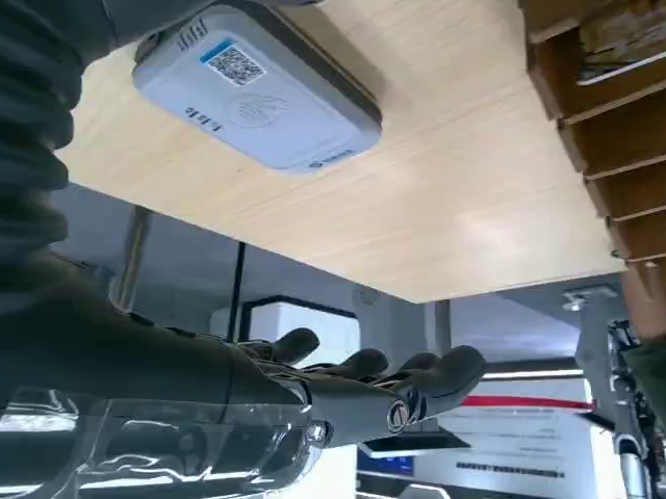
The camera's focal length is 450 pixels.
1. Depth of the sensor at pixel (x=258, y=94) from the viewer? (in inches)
Roughly 9.8 in from the viewpoint.
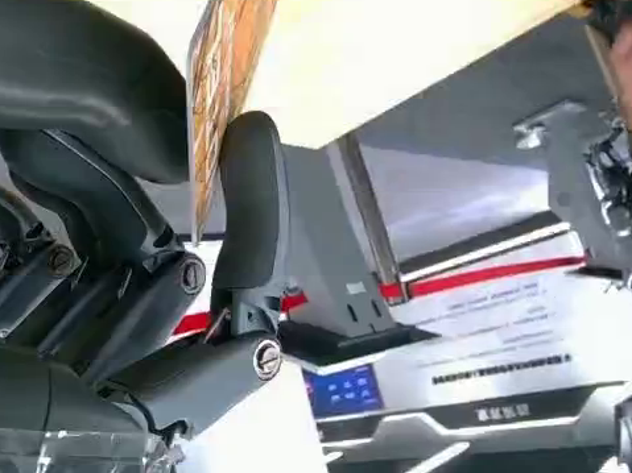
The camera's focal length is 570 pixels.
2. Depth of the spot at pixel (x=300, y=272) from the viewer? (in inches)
Roughly 62.4 in from the viewpoint.
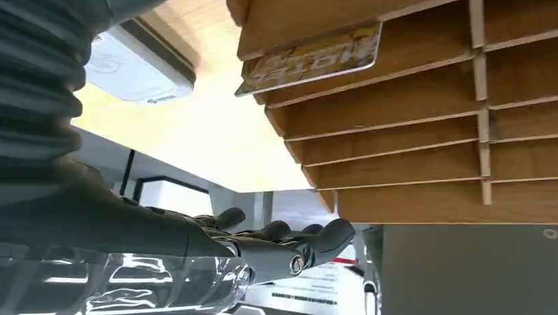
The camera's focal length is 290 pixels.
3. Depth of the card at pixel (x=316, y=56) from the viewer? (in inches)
Roughly 4.5 in from the viewpoint.
